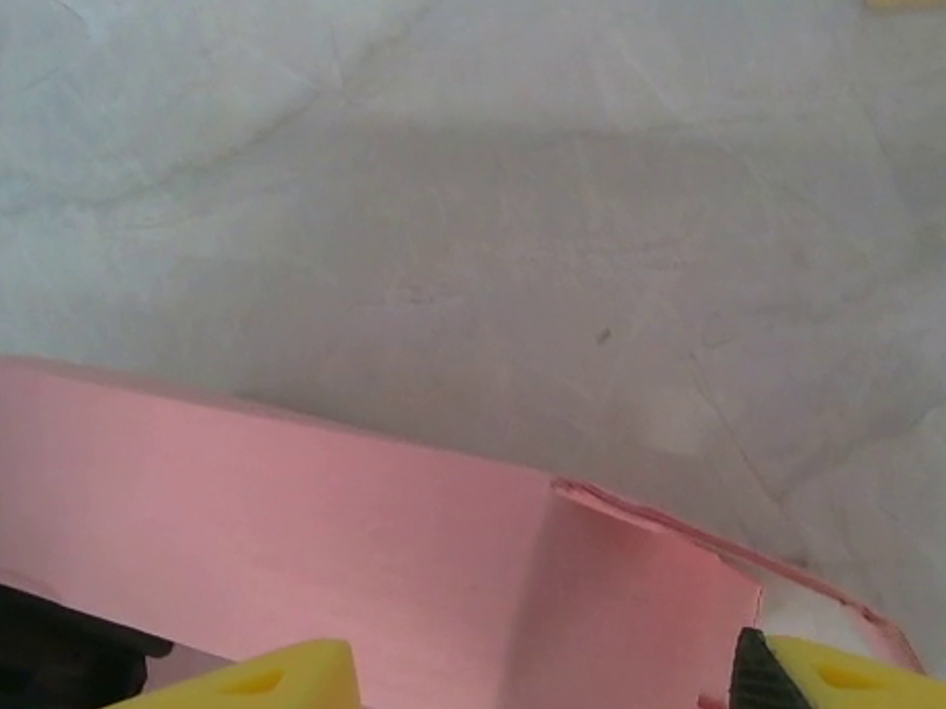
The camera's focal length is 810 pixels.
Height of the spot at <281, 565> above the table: 10.4 centimeters.
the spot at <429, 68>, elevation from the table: 0.0 centimeters.
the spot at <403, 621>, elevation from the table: 10.4 centimeters.
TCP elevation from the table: 12.1 centimeters.
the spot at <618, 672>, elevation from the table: 7.7 centimeters.
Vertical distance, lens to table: 20.9 centimeters.
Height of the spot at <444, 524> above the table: 10.2 centimeters.
